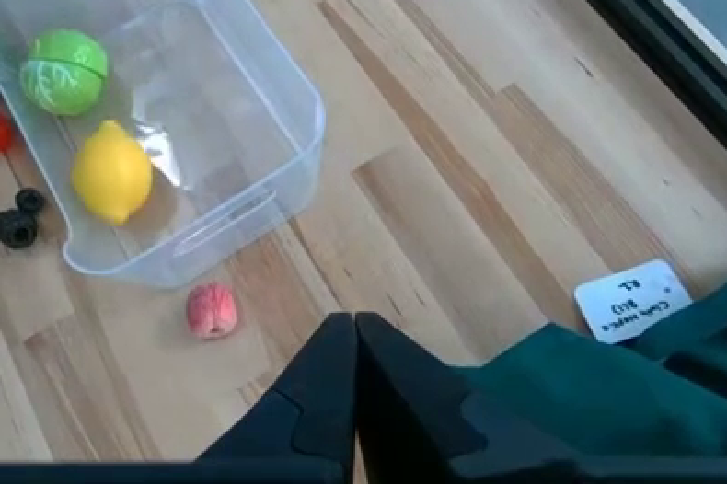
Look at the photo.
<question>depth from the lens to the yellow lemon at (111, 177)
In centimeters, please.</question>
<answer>Around 33.8 cm.</answer>
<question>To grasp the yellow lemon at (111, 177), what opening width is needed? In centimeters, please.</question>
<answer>Around 4.6 cm.</answer>
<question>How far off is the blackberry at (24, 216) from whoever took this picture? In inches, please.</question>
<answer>Around 14.3 in.</answer>
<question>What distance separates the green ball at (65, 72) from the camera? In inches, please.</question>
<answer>Around 14.3 in.</answer>
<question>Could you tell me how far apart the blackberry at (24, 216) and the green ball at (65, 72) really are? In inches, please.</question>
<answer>Around 3.6 in.</answer>
